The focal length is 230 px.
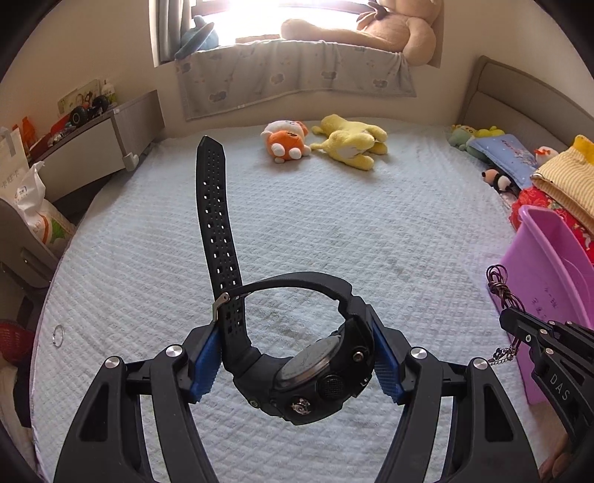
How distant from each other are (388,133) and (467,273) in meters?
0.760

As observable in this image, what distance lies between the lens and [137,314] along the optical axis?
311 mm

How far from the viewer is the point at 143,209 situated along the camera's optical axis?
499 mm

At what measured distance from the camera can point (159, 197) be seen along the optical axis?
53.4cm

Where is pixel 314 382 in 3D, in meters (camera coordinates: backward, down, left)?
(-0.073, 0.049, -0.006)

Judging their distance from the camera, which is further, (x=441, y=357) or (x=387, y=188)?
(x=387, y=188)

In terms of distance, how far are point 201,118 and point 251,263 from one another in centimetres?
85.2

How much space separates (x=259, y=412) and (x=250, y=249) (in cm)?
27.5

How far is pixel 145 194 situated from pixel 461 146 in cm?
136.0

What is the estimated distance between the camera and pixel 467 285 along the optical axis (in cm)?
35.4

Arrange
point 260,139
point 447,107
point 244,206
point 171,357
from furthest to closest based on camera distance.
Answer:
point 447,107 > point 260,139 > point 244,206 > point 171,357

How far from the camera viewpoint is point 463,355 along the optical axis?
265 millimetres

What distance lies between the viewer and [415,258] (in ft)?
1.327

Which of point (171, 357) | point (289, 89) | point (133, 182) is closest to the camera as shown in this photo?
point (171, 357)

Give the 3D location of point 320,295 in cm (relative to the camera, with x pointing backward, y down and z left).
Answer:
(-35.6, 7.4, -3.7)

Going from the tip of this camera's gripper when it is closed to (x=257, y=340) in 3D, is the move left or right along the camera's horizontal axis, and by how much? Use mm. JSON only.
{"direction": "left", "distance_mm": 56}

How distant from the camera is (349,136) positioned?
0.583 meters

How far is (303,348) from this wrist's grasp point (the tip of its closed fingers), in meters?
0.194

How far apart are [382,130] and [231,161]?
510 millimetres

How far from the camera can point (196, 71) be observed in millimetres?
684

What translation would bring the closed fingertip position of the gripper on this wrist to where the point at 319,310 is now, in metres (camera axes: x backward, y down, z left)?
(-0.205, 0.058, -0.033)

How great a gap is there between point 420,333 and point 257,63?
3.532 ft

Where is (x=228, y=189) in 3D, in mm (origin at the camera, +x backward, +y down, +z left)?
(-547, -151, 174)

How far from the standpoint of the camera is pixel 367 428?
0.697 ft

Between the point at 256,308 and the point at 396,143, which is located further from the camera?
the point at 396,143

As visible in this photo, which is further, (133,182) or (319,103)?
(319,103)

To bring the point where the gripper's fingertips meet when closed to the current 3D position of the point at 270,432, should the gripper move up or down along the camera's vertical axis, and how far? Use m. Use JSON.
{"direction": "down", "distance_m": 0.193}
